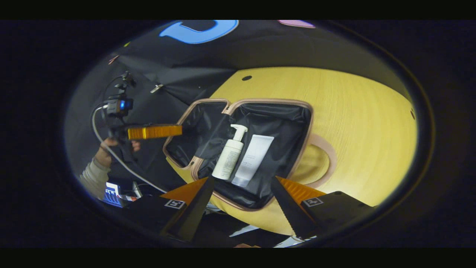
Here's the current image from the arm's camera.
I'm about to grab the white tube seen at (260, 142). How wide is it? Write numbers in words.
forty-four millimetres

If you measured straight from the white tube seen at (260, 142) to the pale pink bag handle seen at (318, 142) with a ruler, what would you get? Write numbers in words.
one hundred forty millimetres

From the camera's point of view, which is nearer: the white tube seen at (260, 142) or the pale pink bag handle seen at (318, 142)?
the pale pink bag handle

